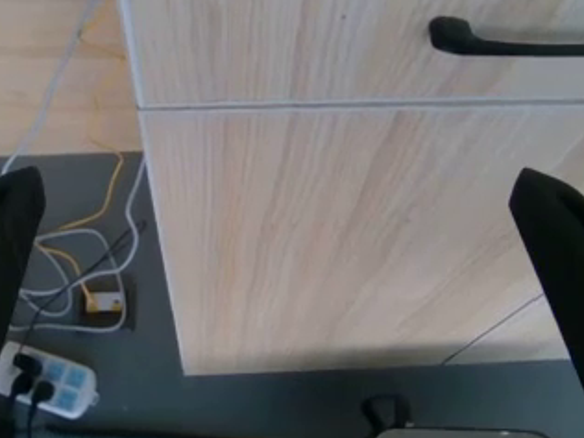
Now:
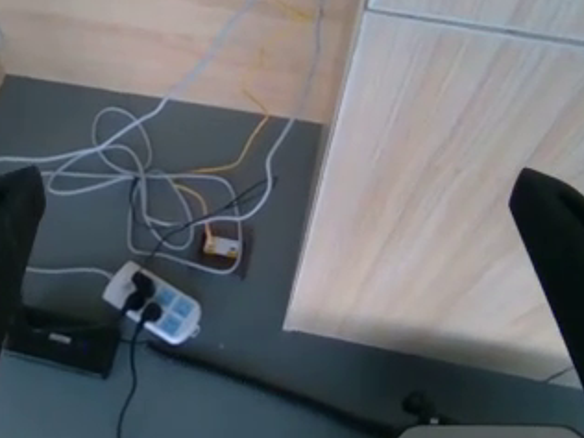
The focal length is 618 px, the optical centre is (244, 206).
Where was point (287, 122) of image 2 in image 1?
hidden
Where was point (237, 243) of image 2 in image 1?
[119, 294]
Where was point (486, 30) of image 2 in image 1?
[270, 107]
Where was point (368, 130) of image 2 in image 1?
[190, 207]
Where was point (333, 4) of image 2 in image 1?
hidden
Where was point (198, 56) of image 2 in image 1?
[37, 109]
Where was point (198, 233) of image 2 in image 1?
[77, 294]
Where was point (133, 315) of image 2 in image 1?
[24, 398]
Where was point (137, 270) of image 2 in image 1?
[17, 351]
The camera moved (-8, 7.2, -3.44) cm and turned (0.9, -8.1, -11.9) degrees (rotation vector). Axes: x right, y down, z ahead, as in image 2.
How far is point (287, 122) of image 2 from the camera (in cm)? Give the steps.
Same point in image 1: hidden, so can't triangulate
Depth: about 123.2 cm
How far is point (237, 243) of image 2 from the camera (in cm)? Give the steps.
Same point in image 1: (119, 294)
Lens distortion: small
Without the rotation = (119, 294) rotated by (-0.9, 8.1, 11.9) degrees = (191, 284)
Disparity in x = 191 - 237 = -46 px
Pixels from centre = 191 - 244 = -53 px
Depth = (focal length * move right - pixels from centre * move ahead) / disparity = (618 * (-8) - (-53) * (-3.44)) / (-46) = (-4944 - 182.32) / (-46) = -5126.32 / (-46) = 111.4 cm
